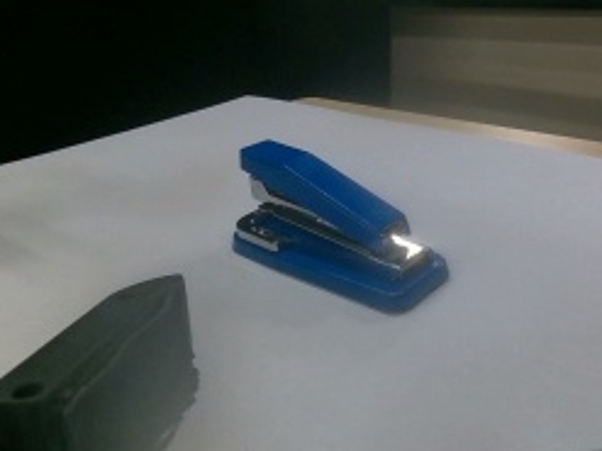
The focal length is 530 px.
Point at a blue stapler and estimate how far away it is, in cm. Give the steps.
Pixel: (322, 230)
Edges: (315, 285), (356, 183)
Size in the image = √((356 − 315)² + (285 − 183)²) = 110 px
Physical size ≈ 5.9 cm
Depth = focal length × physical size / size in the image = 530 × 5.9 / 110 = 28.4 cm
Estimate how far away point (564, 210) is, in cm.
34.4
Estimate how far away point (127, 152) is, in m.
0.520
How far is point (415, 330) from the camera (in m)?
0.248
